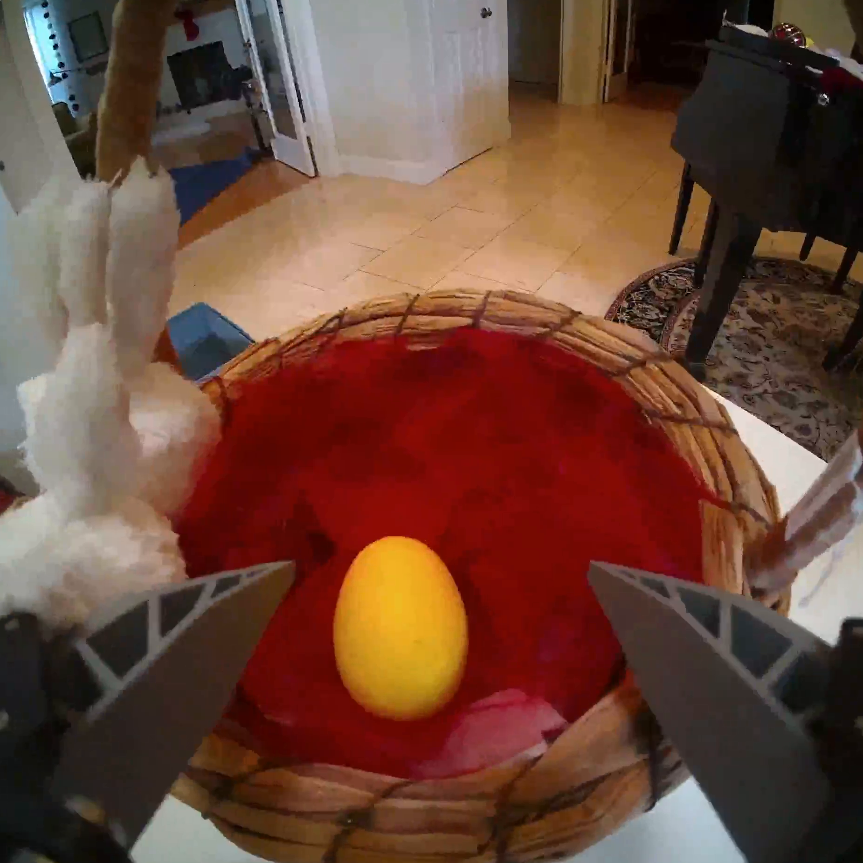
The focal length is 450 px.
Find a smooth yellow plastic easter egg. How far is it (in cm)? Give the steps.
Location: (400, 628)
Edges: (400, 536), (400, 720)
Size in pixels = 720 - 536 = 184 px
Physical size ~ 5.1 cm
Depth = focal length * physical size / size in pixels = 450 * 5.1 / 184 = 12.5 cm
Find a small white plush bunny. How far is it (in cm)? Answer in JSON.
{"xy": [118, 432], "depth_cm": 10.6}
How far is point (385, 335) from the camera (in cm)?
20.9
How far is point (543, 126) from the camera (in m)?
3.379
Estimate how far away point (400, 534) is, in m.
0.160
